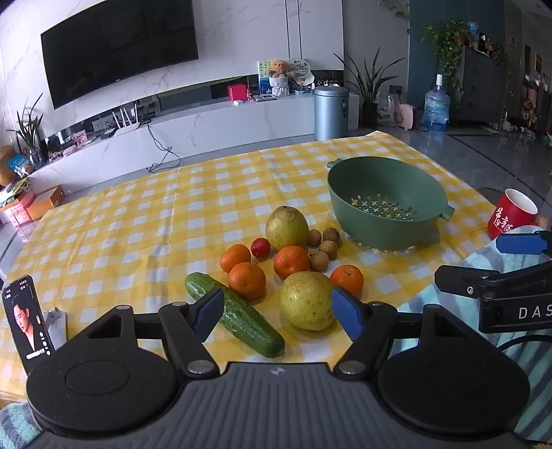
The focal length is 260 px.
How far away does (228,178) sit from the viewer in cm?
57.4

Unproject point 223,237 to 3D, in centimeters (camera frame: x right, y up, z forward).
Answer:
(-8.9, -1.2, 41.9)

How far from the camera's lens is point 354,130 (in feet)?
6.372

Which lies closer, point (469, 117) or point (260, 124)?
point (260, 124)

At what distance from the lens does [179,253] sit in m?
0.396

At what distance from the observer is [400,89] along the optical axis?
2107 mm

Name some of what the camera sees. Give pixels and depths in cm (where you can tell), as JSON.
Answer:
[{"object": "grey bin", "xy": [331, 112], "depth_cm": 160.5}, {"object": "phone", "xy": [27, 325]}, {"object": "empty green colander bowl", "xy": [386, 202], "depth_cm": 46.1}, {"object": "yellow checked tablecloth", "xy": [137, 221], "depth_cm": 47.5}, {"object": "cucumber", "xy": [234, 312], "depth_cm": 26.7}]

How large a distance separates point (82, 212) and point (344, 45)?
2227 mm

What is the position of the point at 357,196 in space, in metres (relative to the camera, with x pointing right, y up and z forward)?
(0.151, 0.065, 0.467)

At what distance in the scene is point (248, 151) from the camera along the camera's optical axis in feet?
5.670

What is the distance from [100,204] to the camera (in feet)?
1.803

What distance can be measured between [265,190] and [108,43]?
1.796 metres

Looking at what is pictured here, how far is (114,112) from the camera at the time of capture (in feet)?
5.061

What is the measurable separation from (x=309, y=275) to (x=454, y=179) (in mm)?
516

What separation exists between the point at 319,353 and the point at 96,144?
6.376 ft

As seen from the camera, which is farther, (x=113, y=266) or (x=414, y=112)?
(x=414, y=112)

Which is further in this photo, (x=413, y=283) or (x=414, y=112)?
(x=414, y=112)

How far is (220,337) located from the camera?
281mm
